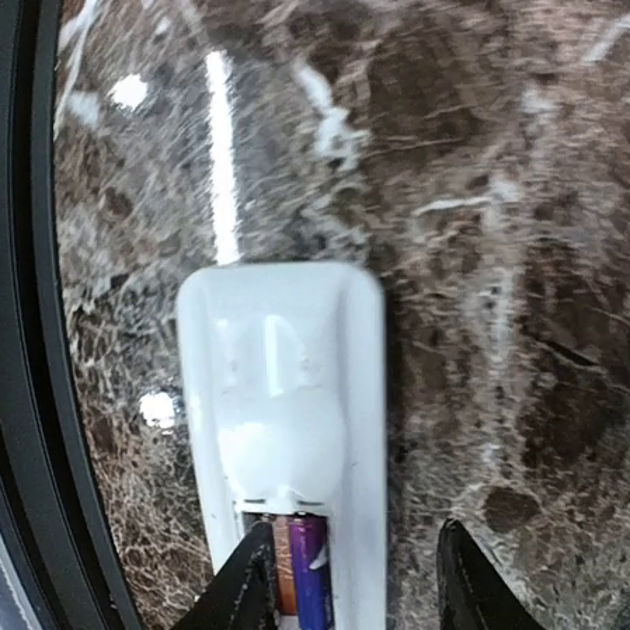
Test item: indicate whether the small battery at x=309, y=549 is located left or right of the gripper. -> left
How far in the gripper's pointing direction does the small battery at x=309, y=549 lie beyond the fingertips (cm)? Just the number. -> 0.8
